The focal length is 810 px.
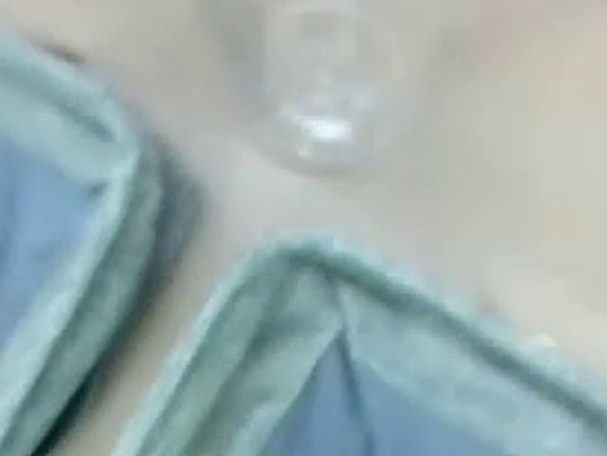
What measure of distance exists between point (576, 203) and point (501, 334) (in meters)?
0.119

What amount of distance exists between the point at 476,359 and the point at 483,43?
141mm

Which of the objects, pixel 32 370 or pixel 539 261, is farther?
pixel 539 261

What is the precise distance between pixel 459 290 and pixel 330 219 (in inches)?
2.43

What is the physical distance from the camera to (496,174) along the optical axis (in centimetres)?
34.5

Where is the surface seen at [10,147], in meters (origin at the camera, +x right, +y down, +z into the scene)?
(-0.129, -0.038, 0.344)

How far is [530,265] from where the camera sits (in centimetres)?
33.8

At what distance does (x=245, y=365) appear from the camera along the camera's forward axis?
317 millimetres

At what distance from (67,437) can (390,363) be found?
0.142 meters

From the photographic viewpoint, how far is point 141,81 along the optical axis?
1.165 feet

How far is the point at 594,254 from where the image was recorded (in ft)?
1.111

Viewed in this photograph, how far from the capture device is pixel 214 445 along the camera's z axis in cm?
31.6

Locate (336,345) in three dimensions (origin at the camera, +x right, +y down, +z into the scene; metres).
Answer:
(0.014, 0.047, 0.323)

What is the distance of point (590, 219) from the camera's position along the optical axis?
0.341 meters

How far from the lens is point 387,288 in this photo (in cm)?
28.0

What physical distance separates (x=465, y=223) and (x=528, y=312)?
0.045 meters

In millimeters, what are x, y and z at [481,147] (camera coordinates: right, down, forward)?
(77, -36, 347)

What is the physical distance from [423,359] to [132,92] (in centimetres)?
17.1

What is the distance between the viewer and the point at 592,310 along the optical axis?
1.099 feet
